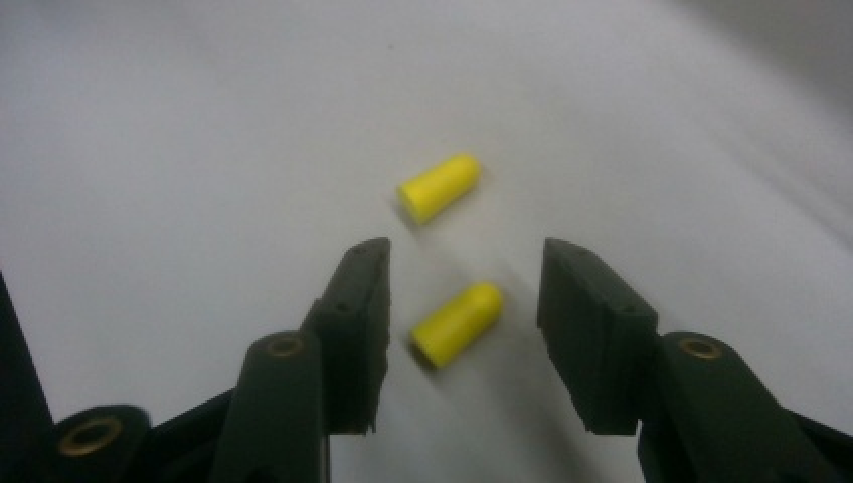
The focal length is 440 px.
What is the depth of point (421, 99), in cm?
14.3
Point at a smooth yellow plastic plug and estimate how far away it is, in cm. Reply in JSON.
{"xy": [457, 323], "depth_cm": 10.6}
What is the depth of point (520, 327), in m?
0.12
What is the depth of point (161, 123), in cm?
14.8
